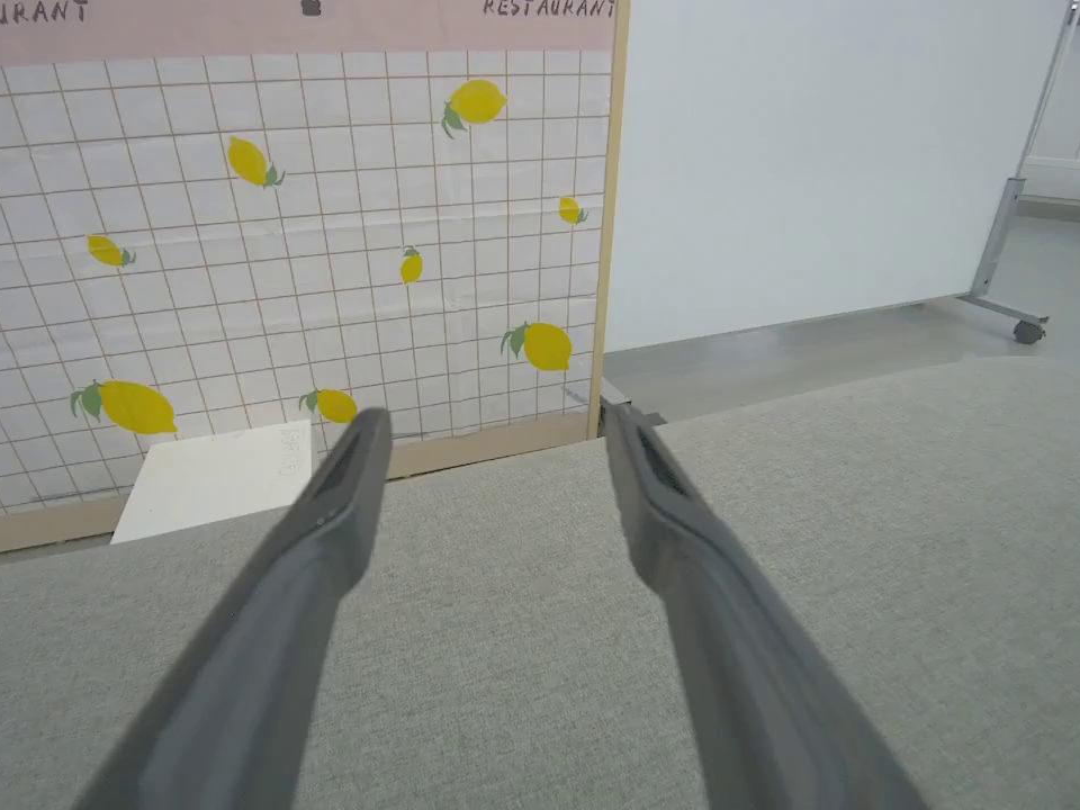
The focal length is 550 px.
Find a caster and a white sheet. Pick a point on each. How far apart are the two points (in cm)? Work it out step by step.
Caster: pixel (1029, 332), depth ≈ 126.4 cm
White sheet: pixel (219, 477), depth ≈ 71.6 cm
Difference in the image plane ≈ 168.8 cm
Depth difference = 126.4 - 71.6 = 54.8 cm
Straight-line distance = √(difference in the image plane² + depth difference²) = √(168.8² + 54.8²) = 177.5 cm
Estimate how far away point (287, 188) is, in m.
0.680
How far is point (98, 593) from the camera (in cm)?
27.7
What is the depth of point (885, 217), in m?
1.205
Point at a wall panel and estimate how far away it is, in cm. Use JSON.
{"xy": [154, 224], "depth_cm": 65.7}
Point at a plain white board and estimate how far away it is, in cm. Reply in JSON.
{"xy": [807, 169], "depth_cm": 109.2}
